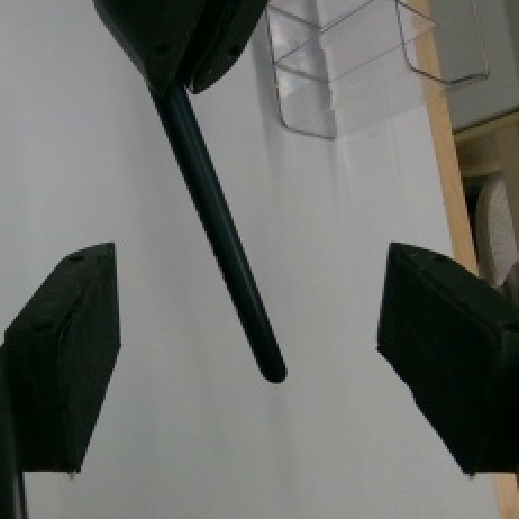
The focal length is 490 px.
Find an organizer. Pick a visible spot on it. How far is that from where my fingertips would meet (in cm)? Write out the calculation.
Where the fingertips would meet: at (246, 277), depth ≈ 11.2 cm
Organizer: at (358, 46), depth ≈ 25.9 cm
Forward = object depth - fingertip depth = 25.9 - 11.2 = 14.7 cm
Right of the fingertips ≈ 7.1 cm
Down from the fingertips ≈ -11.5 cm
Distance = √(forward² + right² + down²) = √(14.7² + 7.1² + (-11.5)²) = 20.0 cm
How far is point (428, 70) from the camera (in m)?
0.283
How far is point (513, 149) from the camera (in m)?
1.309
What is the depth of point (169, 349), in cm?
22.7
